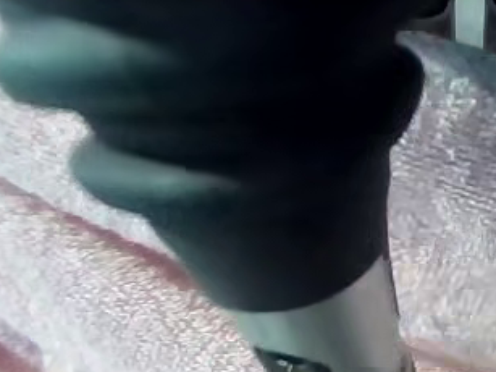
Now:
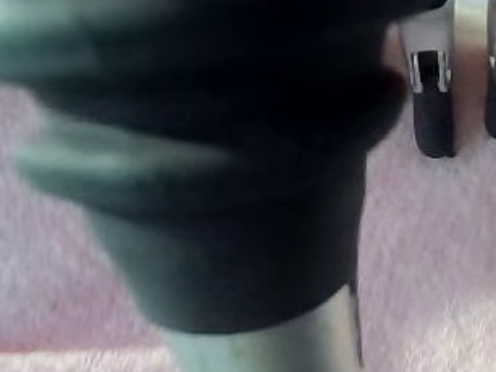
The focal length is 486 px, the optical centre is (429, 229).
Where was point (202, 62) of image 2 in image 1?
on the gripper
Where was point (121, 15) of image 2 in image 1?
on the gripper
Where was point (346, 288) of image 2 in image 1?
on the gripper
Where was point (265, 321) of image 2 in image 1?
on the gripper
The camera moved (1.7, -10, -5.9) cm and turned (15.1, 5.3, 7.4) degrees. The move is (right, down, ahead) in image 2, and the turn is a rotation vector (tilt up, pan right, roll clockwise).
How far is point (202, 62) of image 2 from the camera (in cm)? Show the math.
Same point in image 1: it moves with the camera, so can't triangulate
Depth ≈ 4.6 cm
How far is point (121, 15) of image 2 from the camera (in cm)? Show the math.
Same point in image 1: it moves with the camera, so can't triangulate
Depth ≈ 4.2 cm
